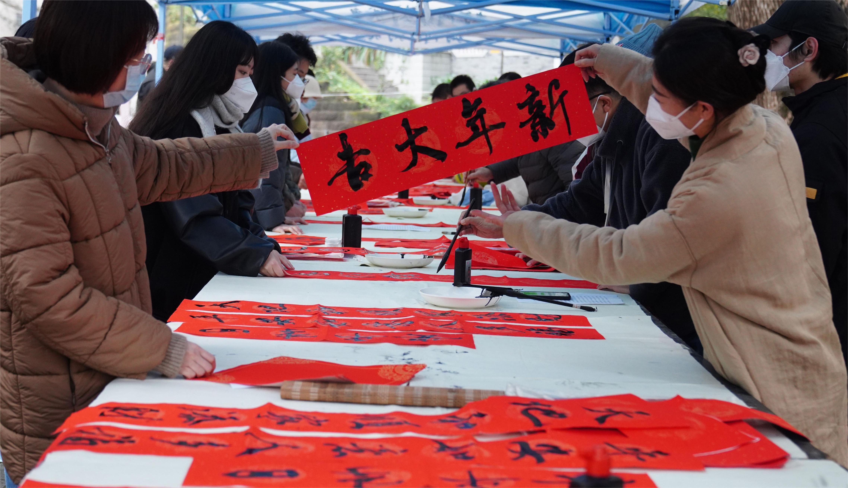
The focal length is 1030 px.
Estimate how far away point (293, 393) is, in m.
1.712
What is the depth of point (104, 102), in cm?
179.1
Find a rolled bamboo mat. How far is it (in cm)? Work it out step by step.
Position in the image: (382, 393)
Edge pixels: (280, 390), (502, 393)
Apparent span = √((502 − 280)² + (393 − 390)²) = 222 px
Physical span ≈ 36.9 cm
Depth = focal length × physical span / apparent span = 1030 × 36.9 / 222 = 171.2 cm
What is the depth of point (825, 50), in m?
2.565
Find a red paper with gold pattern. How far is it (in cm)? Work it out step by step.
Position in the image: (371, 313)
Edge pixels: (181, 306), (589, 323)
Apparent span = √((589 − 181)² + (323 − 306)²) = 408 px
Physical span ≈ 89.4 cm
Depth = focal length × physical span / apparent span = 1030 × 89.4 / 408 = 225.7 cm
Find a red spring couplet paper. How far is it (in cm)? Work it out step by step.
Position in the image: (400, 420)
Edge pixels: (61, 429), (684, 416)
Apparent span = √((684 − 61)² + (429 − 416)²) = 623 px
Physical span ≈ 99.0 cm
Depth = focal length × physical span / apparent span = 1030 × 99.0 / 623 = 163.7 cm
